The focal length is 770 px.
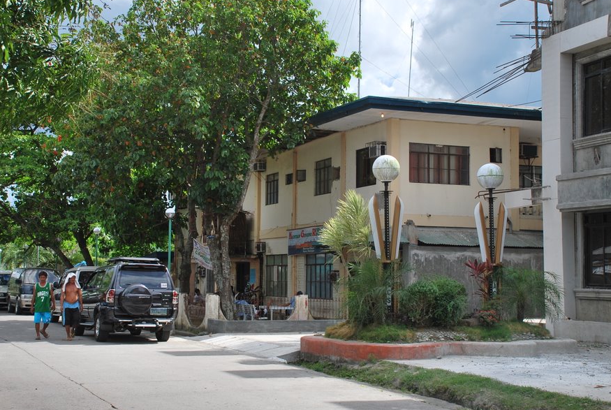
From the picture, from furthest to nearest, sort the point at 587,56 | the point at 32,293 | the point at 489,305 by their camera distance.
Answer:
1. the point at 32,293
2. the point at 587,56
3. the point at 489,305

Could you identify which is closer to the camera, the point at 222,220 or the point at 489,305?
the point at 489,305

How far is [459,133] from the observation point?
26116 millimetres

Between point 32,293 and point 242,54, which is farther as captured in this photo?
point 32,293

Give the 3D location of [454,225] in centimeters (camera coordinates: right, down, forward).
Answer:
(499, 68, 2575)

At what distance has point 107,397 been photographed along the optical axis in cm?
1023

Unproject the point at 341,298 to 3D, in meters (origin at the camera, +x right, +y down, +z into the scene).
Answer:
(0.75, 1.98, 16.20)

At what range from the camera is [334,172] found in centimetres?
2806

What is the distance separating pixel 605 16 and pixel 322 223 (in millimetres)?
13615

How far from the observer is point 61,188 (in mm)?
35436

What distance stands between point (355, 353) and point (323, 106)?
13917mm

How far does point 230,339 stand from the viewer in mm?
20120

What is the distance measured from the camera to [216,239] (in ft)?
85.9

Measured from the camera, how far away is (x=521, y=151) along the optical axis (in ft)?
91.2

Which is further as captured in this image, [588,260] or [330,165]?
[330,165]

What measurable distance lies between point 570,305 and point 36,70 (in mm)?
13735

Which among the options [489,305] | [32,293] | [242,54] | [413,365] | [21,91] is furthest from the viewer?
[32,293]

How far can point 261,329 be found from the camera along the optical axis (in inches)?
870

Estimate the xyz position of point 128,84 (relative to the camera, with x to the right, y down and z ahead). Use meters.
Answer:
(-5.58, -3.82, 24.21)

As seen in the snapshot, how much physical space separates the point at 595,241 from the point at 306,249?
12.6 meters

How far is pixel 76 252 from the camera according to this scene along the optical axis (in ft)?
257

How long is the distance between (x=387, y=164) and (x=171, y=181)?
18.5 metres

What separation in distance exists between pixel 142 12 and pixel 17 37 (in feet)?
56.7
